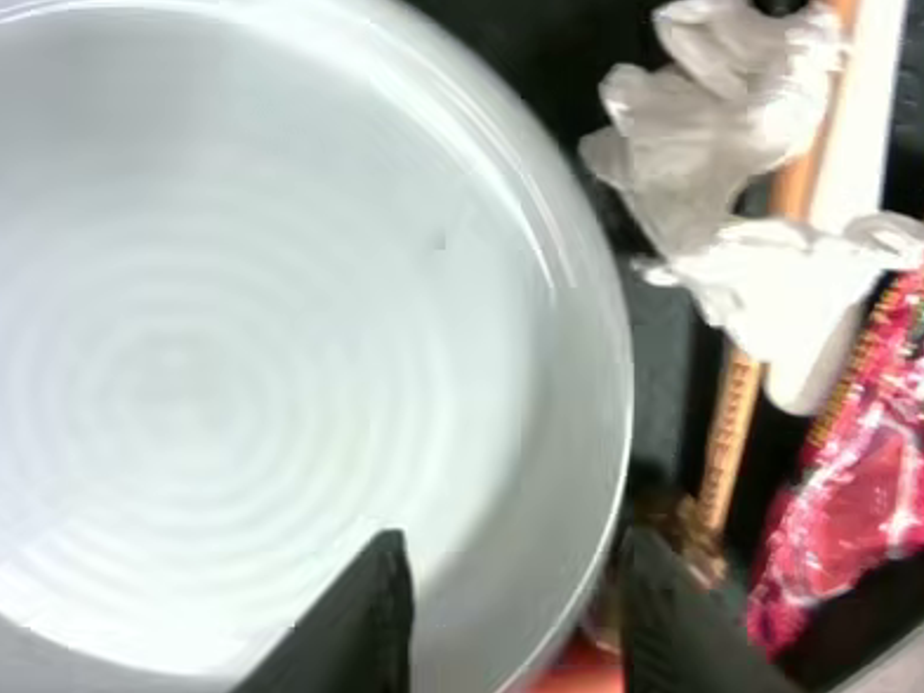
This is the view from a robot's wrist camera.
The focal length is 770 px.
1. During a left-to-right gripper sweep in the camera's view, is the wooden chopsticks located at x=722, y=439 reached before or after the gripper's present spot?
after
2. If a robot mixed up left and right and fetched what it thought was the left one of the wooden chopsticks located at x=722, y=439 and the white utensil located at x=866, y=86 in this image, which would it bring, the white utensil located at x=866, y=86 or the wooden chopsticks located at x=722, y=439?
the white utensil
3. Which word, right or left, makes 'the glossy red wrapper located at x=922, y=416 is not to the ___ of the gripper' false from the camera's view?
right
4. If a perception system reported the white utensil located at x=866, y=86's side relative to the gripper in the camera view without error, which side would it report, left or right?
right
